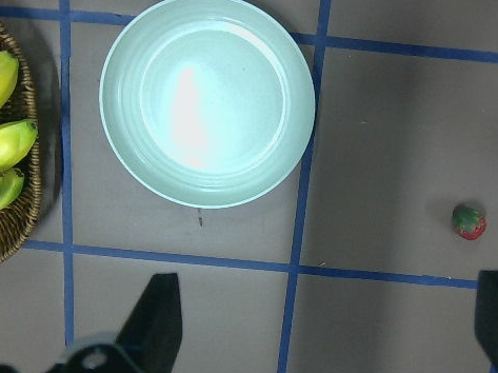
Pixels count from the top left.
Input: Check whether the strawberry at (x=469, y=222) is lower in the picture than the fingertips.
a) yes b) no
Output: b)
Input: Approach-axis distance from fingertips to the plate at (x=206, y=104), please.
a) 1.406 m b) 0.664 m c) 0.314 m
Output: c)
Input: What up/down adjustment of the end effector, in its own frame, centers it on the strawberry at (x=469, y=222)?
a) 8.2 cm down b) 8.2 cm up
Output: a)
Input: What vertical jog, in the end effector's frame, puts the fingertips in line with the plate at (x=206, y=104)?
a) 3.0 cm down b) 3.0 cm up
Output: b)
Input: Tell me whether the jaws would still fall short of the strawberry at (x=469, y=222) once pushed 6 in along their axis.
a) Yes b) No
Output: a)
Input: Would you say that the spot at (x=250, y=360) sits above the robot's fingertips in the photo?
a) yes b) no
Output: b)
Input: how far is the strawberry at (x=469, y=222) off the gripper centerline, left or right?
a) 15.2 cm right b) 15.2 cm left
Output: a)
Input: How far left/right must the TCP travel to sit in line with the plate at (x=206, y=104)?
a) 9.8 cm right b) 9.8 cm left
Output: b)
